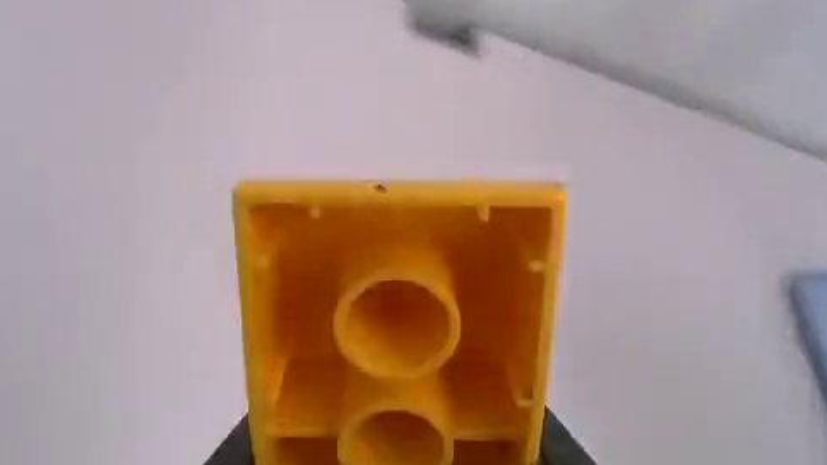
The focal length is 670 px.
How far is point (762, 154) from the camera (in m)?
0.683
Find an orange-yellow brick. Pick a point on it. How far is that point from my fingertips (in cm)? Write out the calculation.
Where the fingertips would meet: pixel (396, 440), depth ~ 9.5 cm
Orange-yellow brick: pixel (404, 406), depth ~ 7.3 cm
Ahead = object depth - fingertip depth = 7.3 - 9.5 = -2.2 cm
Right of the fingertips ~ 0.1 cm
Down from the fingertips ~ -1.2 cm
Total distance = sqrt(ahead**2 + right**2 + down**2) = sqrt((-2.2)**2 + 0.1**2 + (-1.2)**2) = 2.5 cm
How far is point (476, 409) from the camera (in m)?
0.077
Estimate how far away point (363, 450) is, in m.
0.078
